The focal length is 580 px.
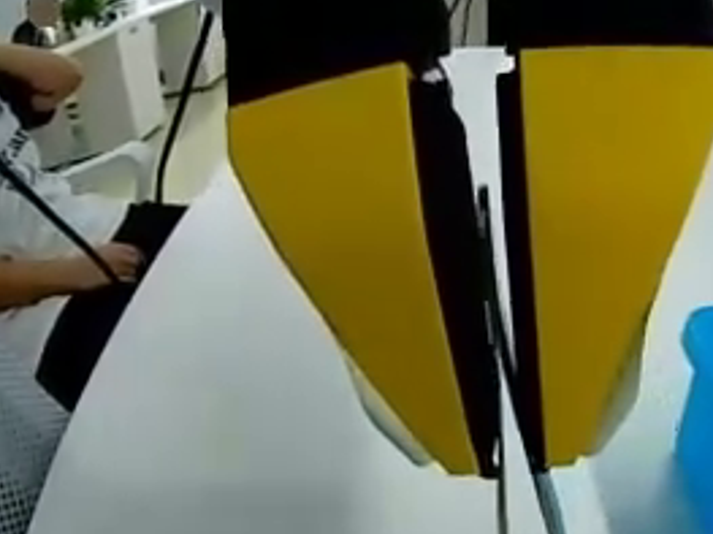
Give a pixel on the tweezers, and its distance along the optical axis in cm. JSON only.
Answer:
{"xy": [500, 424], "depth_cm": 6.7}

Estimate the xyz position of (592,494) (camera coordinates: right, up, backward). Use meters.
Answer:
(0.069, -0.069, -0.152)

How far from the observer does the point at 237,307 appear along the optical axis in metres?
0.271

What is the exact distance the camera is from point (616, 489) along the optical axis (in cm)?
15.1

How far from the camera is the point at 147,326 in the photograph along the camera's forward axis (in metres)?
0.274

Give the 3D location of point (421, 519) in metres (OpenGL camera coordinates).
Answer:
(0.017, -0.075, -0.159)

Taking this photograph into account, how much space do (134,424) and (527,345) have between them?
20.1 cm

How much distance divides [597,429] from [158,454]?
0.605 ft

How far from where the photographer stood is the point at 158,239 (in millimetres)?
848

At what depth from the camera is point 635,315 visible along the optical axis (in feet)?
0.177

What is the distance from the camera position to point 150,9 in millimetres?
3529

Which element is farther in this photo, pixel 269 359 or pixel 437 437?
pixel 269 359

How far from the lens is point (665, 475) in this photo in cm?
15.1

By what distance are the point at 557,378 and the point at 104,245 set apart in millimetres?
810

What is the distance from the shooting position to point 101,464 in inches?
7.98

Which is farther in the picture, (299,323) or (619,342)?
(299,323)

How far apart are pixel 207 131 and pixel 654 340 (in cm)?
318.1

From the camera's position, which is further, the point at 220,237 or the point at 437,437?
the point at 220,237
